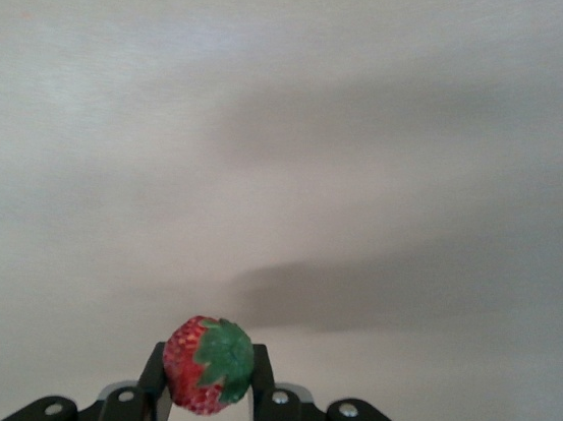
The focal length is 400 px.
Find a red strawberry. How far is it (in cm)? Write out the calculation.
Position in the image: (209, 353)
Edges: (208, 317), (208, 414)
Span in pixels = 414 − 317 = 97 px
Physical span ≈ 3.0 cm
Depth = focal length × physical span ÷ span in pixels = 400 × 3.0 ÷ 97 = 12.4 cm
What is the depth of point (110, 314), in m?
0.210
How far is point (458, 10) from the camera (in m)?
0.149
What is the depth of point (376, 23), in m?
0.153
